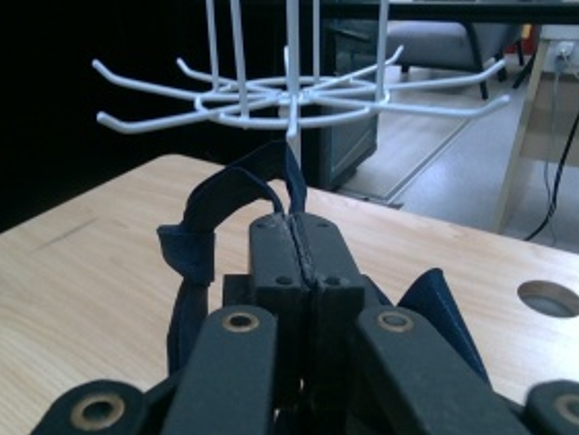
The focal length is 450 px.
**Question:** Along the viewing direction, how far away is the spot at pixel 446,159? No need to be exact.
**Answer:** It's roughly 220 cm from the lens.

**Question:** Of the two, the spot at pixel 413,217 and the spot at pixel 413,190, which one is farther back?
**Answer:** The spot at pixel 413,190, it's more distant.

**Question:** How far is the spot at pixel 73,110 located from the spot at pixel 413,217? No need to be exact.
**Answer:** Estimated: 103 cm.

